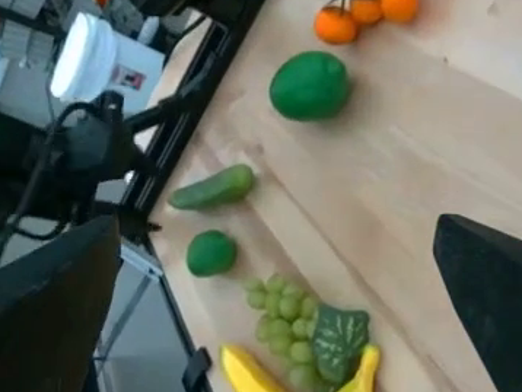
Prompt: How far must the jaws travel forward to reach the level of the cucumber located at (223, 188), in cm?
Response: 40.3 centimeters

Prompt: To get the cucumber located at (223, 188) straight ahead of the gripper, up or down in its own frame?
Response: down

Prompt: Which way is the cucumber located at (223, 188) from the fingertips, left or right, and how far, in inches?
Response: 0.8 inches to the left

